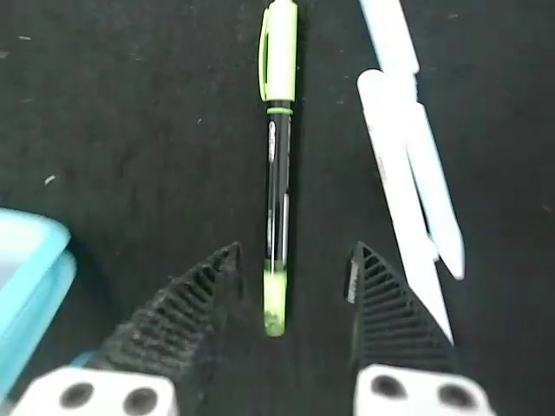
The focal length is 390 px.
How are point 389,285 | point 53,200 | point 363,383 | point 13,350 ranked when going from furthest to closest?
point 53,200
point 13,350
point 389,285
point 363,383

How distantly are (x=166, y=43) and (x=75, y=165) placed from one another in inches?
2.86

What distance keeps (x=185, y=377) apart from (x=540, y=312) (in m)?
0.175

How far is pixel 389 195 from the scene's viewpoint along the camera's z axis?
7.16 inches

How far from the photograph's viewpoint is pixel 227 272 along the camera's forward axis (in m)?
0.116

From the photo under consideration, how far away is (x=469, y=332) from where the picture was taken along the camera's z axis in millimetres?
186

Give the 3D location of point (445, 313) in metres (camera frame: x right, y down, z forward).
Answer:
(0.081, 0.052, 0.186)

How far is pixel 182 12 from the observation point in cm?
18.0

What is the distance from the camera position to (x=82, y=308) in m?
0.199

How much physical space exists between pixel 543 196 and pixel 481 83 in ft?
0.190

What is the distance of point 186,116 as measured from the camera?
0.185 metres

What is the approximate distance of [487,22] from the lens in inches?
6.73

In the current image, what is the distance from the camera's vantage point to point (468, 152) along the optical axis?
177mm

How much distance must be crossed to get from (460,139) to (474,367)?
108mm

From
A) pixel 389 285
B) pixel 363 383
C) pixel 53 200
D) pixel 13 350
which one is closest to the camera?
pixel 363 383

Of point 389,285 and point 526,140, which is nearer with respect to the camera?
point 389,285

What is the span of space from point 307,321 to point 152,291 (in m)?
0.078

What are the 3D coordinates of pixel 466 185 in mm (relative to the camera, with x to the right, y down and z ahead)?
(88, -8, 179)

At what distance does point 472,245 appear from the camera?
0.182 meters

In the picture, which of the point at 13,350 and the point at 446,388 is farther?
the point at 13,350

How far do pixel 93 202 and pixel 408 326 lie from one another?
15.7 centimetres

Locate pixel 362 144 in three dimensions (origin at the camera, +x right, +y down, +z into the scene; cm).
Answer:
(4.1, -2.7, 18.0)

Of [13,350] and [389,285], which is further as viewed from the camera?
[13,350]
